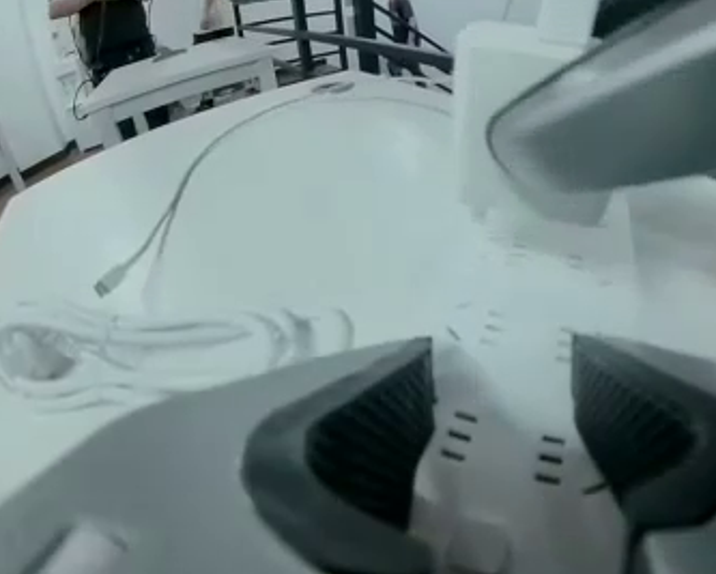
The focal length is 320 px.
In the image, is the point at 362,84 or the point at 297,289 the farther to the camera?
the point at 362,84

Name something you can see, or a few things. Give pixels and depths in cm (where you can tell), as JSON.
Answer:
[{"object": "white power strip", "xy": [508, 357]}, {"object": "charger", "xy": [487, 82], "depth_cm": 6.8}]

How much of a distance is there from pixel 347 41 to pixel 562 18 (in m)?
1.060

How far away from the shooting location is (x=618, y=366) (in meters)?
0.078

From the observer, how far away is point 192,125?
1.416ft

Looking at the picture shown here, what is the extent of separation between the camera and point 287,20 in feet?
7.464

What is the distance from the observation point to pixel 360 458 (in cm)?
9.0

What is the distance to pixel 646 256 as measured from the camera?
0.477ft

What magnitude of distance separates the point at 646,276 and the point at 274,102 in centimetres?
50.6

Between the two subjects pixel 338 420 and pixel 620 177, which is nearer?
pixel 620 177

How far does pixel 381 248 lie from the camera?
0.205 metres

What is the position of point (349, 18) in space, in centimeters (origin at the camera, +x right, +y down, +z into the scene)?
(-26.7, -230.8, 232.3)

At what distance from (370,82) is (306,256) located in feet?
1.289

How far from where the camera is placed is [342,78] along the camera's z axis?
0.501 metres

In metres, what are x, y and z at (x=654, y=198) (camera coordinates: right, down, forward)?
(0.223, -0.054, 0.172)

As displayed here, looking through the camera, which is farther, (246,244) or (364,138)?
(364,138)

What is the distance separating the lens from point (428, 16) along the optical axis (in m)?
2.827

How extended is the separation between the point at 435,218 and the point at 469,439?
140mm
